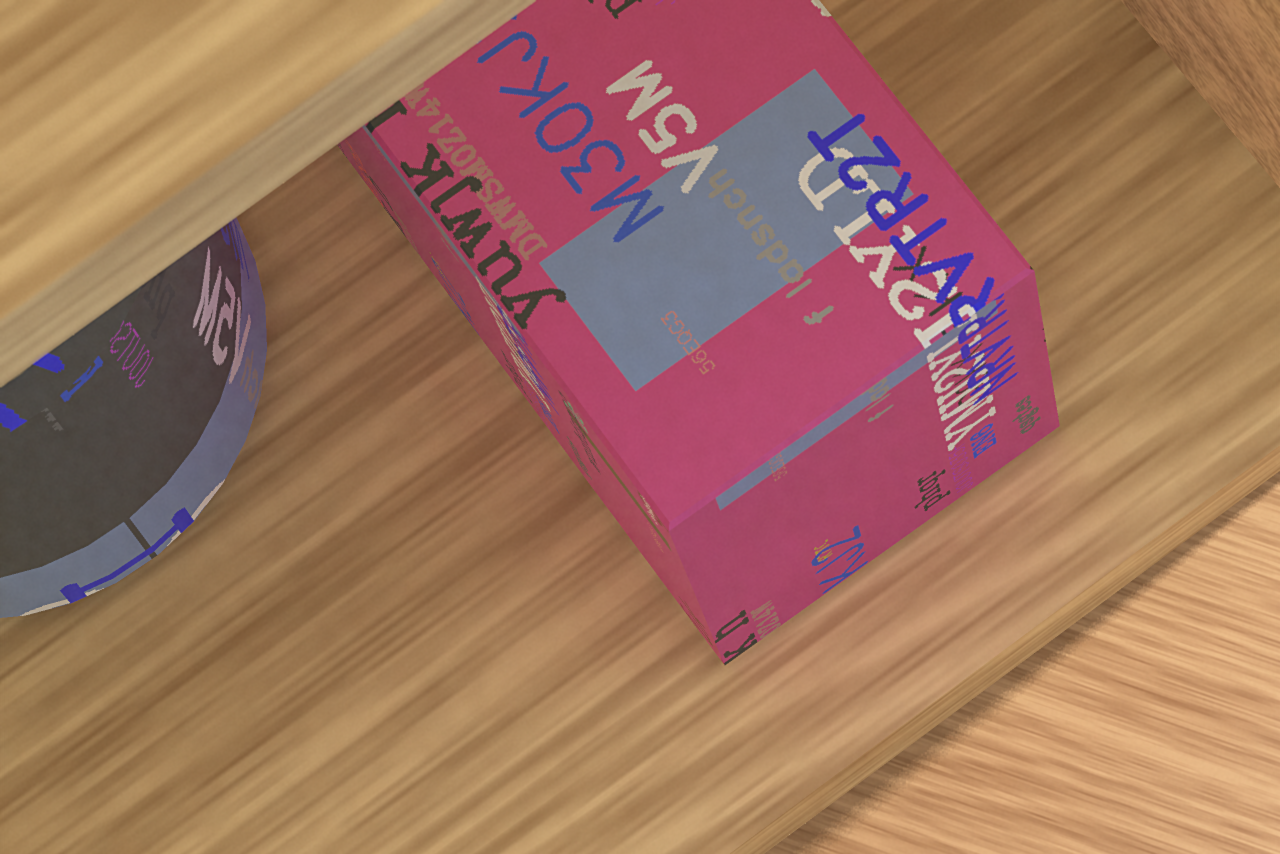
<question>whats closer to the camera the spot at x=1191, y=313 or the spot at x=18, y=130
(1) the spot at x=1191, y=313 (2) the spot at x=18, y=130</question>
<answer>2</answer>
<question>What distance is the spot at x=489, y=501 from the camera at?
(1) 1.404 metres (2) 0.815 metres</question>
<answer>2</answer>
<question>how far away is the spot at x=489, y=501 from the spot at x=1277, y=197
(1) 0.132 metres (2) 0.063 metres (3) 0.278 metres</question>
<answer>1</answer>
